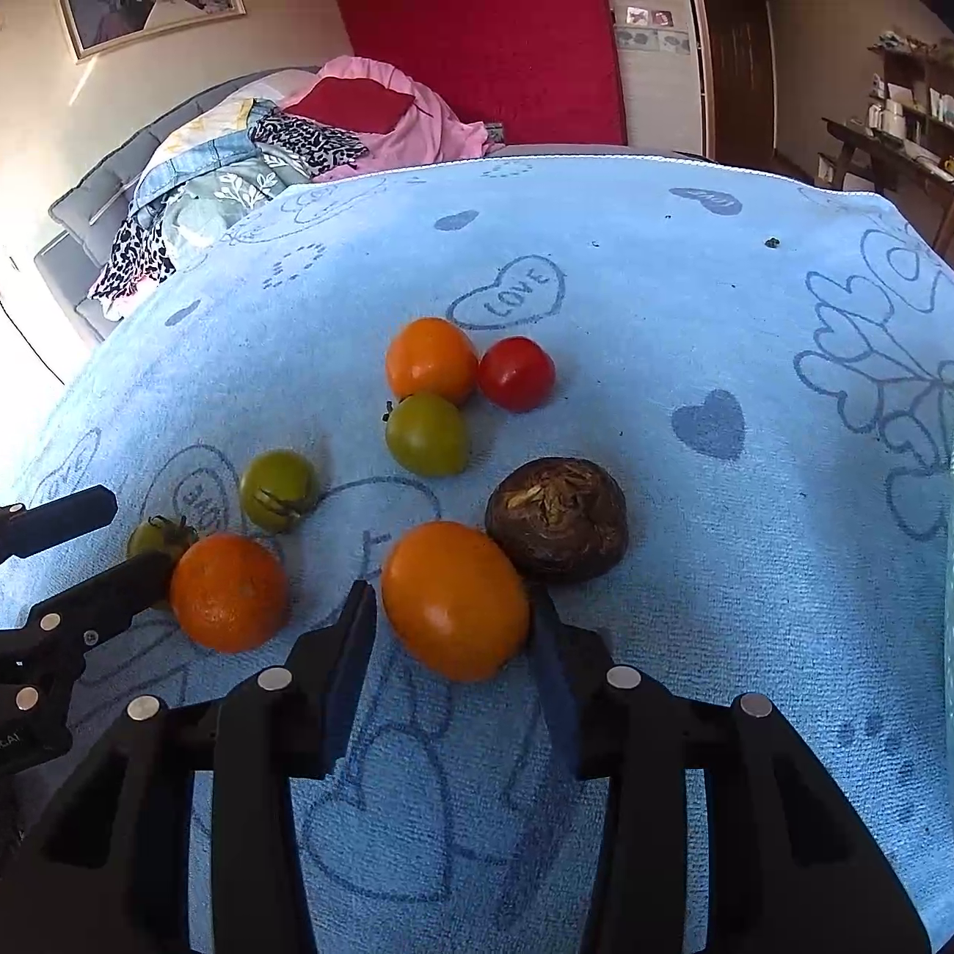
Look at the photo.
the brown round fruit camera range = 0.12 m
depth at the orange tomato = 0.10 m
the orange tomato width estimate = 0.04 m
